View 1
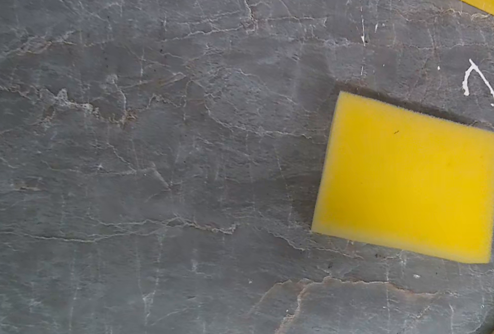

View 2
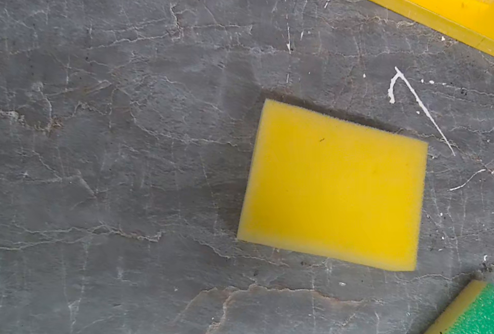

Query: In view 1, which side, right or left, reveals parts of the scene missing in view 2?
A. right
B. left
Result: B. left
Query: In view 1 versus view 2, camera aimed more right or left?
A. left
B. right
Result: A. left
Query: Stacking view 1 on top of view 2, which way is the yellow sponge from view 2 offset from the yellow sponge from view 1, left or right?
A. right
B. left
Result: B. left
